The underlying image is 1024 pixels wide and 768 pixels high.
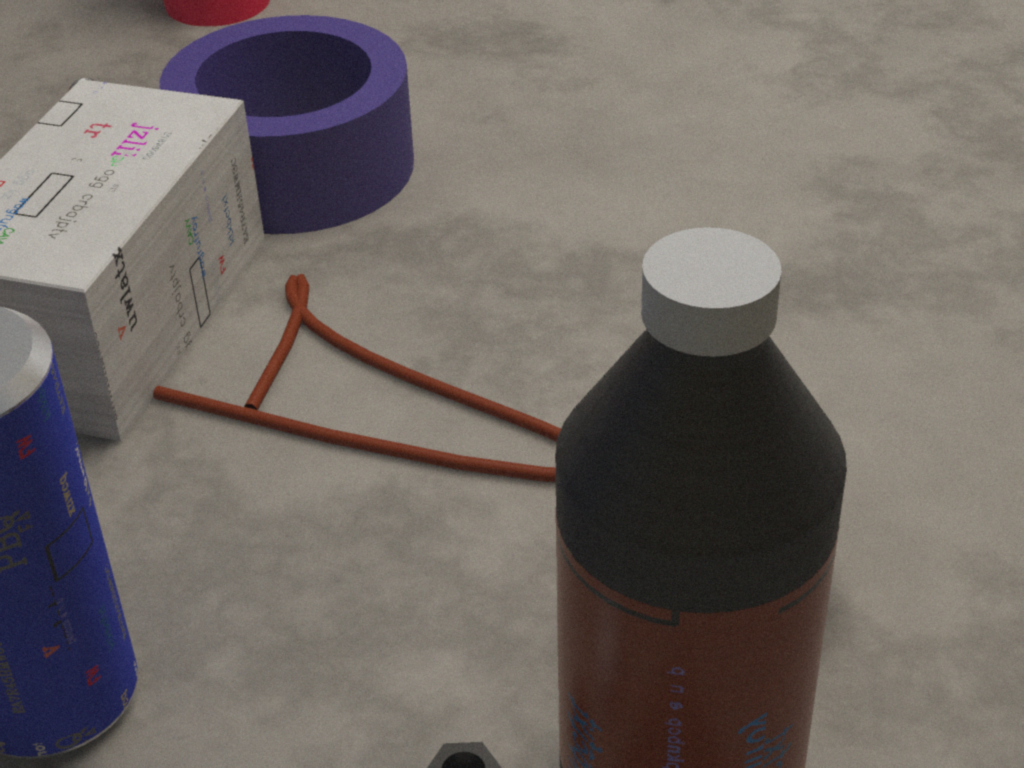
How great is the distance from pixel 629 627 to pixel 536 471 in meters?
0.183

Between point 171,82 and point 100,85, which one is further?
point 171,82

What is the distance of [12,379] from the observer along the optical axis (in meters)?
0.402

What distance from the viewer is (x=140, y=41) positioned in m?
0.824

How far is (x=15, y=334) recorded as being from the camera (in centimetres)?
41.6

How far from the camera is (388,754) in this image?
1.559ft

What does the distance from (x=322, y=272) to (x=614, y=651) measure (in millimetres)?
312

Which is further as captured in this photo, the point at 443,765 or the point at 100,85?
the point at 100,85

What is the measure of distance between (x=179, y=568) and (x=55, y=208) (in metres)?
0.143

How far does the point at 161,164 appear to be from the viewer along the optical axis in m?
0.602

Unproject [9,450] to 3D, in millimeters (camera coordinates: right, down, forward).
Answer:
(-126, 17, 405)

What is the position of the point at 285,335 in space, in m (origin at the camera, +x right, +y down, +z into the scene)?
(-0.087, -0.019, 0.623)

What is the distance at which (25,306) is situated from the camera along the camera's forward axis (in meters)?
0.555

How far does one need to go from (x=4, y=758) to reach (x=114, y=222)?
0.193 metres

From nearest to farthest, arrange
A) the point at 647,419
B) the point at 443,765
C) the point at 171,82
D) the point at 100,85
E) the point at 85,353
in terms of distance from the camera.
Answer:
the point at 647,419
the point at 443,765
the point at 85,353
the point at 100,85
the point at 171,82

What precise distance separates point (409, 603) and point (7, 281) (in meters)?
0.177

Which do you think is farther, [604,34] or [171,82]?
[604,34]

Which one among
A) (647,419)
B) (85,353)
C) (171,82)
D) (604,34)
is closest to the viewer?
(647,419)

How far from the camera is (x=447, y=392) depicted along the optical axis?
0.596 metres

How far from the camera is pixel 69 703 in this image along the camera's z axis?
0.463m

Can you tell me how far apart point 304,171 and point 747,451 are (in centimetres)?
35.5

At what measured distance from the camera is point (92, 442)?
1.923 ft

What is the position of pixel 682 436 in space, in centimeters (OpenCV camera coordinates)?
(3.8, 1.2, 35.6)
